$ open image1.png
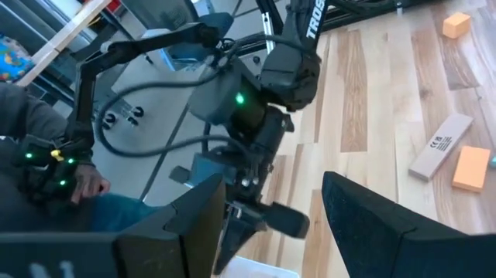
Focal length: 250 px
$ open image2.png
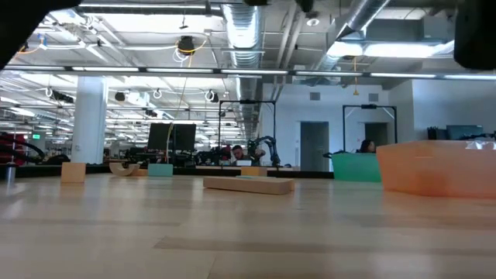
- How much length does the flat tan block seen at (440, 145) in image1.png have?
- I'd guess 4.9in.
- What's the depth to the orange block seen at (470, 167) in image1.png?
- The camera is 13.3in from the orange block seen at (470, 167) in image1.png.
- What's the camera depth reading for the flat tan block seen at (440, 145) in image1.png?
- Somewhere near 14.7in.
